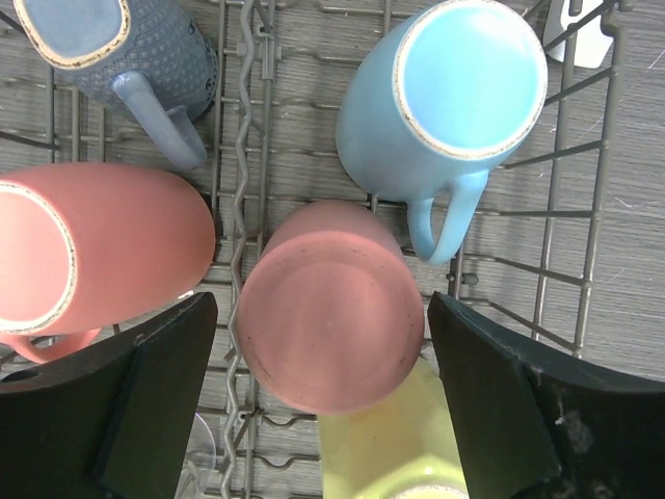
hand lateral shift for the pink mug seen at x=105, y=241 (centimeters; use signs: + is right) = -8.3
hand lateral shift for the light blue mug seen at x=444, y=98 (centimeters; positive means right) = 4.4
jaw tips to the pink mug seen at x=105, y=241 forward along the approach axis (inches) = 0.8
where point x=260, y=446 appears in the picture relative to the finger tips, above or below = below
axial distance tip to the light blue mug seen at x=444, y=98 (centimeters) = 5.4
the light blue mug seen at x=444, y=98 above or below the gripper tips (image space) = above
